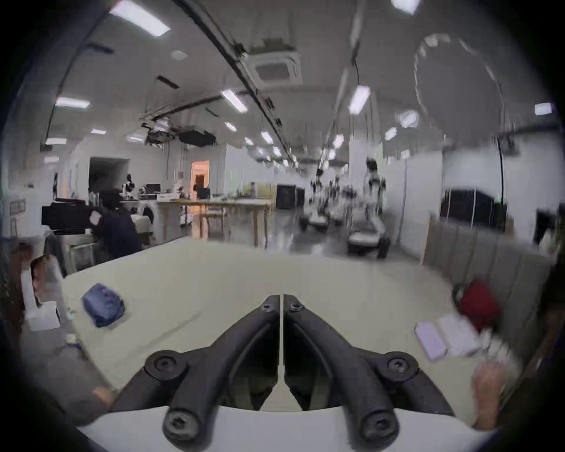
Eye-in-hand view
which one closer to camera, the spot at pixel [412, 145] or the spot at pixel [278, 288]?
The spot at pixel [278, 288]

which one closer to camera, the spot at pixel [412, 264] or the spot at pixel [355, 157]?
The spot at pixel [412, 264]

which one closer to camera, the spot at pixel [376, 294] or the spot at pixel [299, 264]?
The spot at pixel [376, 294]

what depth is the spot at pixel [151, 246] at
Approximately 174.2 cm

How much distance lies between the spot at pixel [151, 246] and the spot at pixel [376, 294], point to point?
Approximately 241.7 cm

